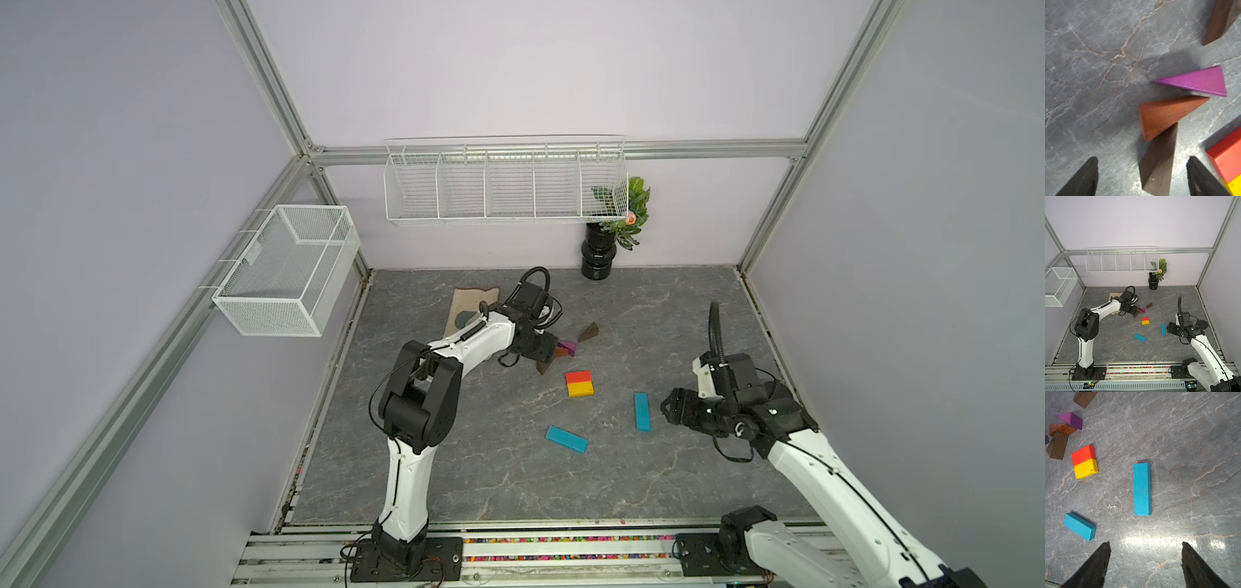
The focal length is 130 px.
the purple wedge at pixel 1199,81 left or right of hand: right
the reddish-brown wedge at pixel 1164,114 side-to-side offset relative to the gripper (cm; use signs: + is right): 1.9
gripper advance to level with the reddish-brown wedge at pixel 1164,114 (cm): 2.5
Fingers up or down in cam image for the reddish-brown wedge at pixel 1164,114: up
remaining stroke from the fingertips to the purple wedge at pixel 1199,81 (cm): 3.8
